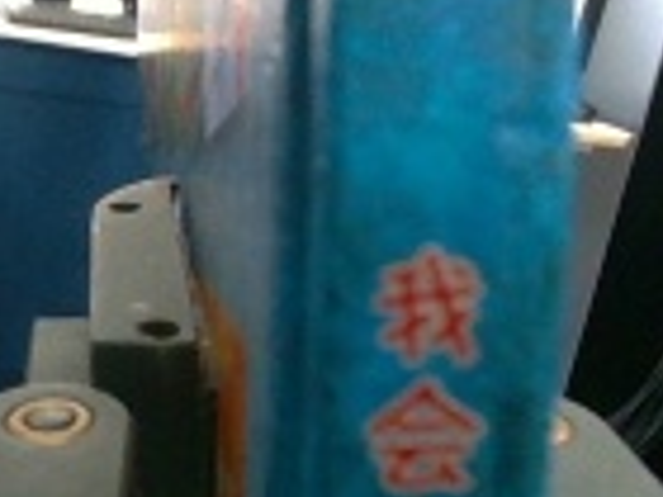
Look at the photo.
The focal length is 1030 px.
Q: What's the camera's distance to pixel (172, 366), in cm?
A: About 8.8 cm.
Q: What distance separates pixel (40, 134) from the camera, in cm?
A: About 25.0 cm from the camera.
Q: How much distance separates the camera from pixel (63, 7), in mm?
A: It's about 1660 mm away.
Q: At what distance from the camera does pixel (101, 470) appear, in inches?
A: 2.8 in or so.
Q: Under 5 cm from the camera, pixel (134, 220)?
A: no
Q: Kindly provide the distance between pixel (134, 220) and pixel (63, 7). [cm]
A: 164.6 cm or so.
